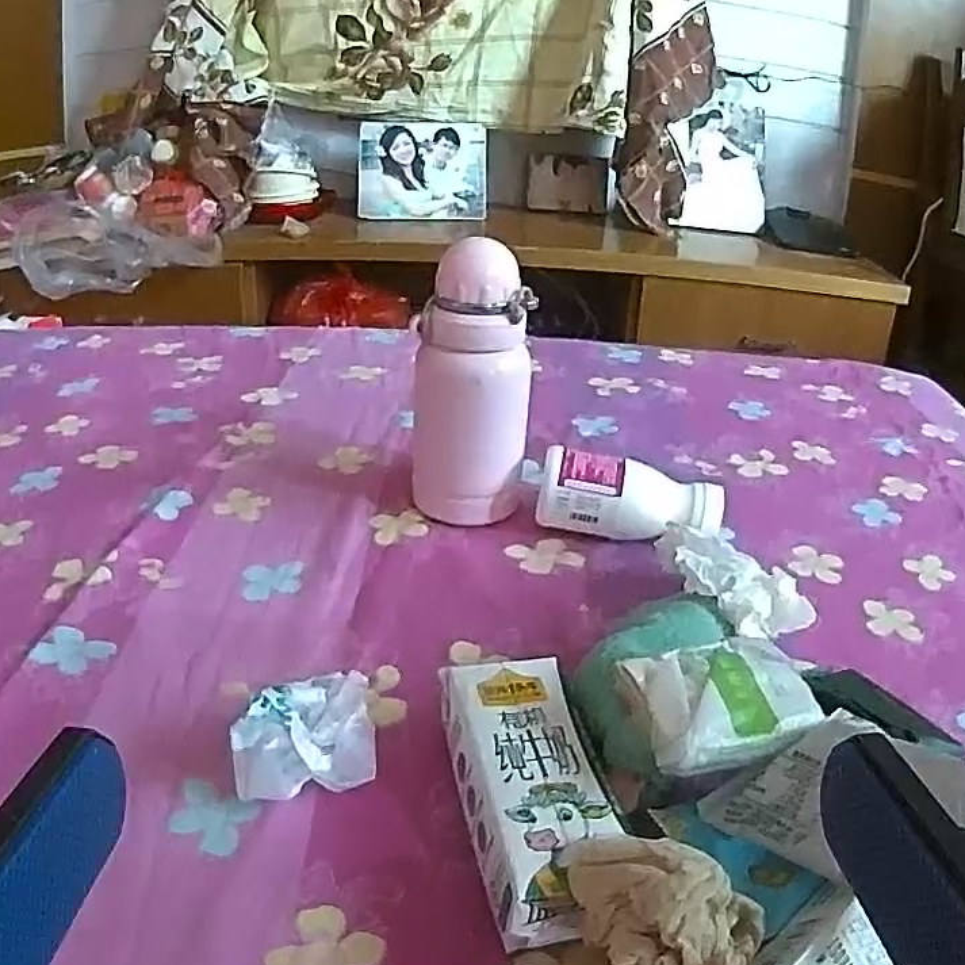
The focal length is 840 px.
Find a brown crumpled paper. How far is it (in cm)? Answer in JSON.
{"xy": [667, 930], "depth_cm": 20.9}
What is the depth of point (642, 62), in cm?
131.9
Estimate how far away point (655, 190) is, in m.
1.510
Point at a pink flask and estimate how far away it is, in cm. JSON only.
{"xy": [470, 402], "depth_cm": 46.7}
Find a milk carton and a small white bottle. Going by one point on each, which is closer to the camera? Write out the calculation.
Milk carton: at (517, 808), depth ≈ 27.2 cm
Small white bottle: at (620, 490), depth ≈ 47.1 cm
Compare the depths: 27.2 < 47.1
Closer to the camera: milk carton
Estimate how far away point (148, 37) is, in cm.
147.2
